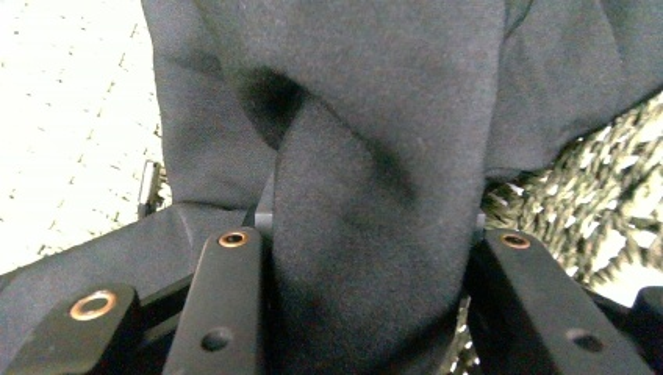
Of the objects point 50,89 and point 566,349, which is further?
point 50,89

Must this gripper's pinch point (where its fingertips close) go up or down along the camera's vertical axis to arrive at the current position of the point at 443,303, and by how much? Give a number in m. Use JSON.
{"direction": "down", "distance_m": 0.022}

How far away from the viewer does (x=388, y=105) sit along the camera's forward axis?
6.3 centimetres

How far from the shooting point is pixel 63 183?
0.519ft

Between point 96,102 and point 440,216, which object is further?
point 96,102

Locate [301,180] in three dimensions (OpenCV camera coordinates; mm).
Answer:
(-7, -2, 73)

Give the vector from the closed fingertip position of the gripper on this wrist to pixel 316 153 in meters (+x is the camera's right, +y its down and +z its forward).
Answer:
(-0.013, -0.009, -0.040)

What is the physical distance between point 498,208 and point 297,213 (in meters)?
0.100

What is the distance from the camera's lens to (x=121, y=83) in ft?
0.493

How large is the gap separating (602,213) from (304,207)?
96 millimetres

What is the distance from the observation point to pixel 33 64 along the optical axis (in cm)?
15.0

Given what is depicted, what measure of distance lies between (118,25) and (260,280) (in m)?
0.144

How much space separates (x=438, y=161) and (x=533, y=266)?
29 mm

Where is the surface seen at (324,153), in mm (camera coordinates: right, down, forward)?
(-2, -7, 71)

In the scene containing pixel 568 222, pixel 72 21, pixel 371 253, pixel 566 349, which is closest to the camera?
pixel 566 349

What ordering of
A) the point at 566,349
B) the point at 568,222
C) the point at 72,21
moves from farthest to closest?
the point at 72,21 > the point at 568,222 > the point at 566,349

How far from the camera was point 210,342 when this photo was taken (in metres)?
0.051

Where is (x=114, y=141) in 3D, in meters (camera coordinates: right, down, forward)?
(-0.099, -0.021, 0.155)

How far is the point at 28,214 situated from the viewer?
0.528 ft

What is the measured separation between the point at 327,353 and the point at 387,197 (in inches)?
1.37

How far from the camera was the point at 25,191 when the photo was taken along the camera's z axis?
159mm

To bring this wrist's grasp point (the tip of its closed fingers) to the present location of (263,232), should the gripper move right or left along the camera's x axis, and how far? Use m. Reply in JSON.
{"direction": "left", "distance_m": 0.026}

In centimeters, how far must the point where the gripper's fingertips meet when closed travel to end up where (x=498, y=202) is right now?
6.5

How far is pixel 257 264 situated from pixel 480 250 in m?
0.049

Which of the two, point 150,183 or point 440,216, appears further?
point 150,183

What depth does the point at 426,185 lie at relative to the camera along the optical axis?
0.065 metres

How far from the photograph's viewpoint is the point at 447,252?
67 millimetres
